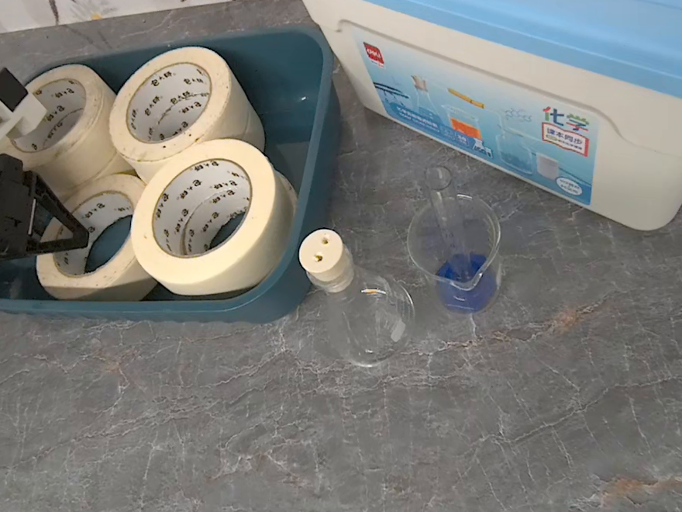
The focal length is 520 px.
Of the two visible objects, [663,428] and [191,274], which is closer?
[663,428]

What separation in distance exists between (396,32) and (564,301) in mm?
203

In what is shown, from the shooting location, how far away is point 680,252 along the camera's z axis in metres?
0.35

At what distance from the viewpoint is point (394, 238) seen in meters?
0.42

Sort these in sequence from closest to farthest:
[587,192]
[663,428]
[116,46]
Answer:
[663,428], [587,192], [116,46]

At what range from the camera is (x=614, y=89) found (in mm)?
258

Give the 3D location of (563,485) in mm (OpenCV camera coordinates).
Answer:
(134, 128, 312)

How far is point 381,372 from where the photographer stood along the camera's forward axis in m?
0.38

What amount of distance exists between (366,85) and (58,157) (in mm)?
280

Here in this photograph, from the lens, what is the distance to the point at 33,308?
1.308 feet

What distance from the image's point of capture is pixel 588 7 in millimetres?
229

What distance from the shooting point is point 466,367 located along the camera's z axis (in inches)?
14.17

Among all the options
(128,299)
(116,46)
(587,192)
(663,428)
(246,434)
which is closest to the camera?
(663,428)

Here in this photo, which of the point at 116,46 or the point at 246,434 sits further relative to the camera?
the point at 116,46

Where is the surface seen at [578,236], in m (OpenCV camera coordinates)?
(0.172, -0.013, 0.375)

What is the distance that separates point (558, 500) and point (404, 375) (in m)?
0.12

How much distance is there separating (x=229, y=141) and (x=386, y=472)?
0.844 ft

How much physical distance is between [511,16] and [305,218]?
19.0 cm

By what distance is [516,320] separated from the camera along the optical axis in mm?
363

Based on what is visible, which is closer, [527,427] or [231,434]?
[527,427]

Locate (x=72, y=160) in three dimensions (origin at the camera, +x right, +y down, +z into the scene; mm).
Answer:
(-242, -81, 478)

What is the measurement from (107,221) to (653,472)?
1.580 feet

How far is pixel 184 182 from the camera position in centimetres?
41.8
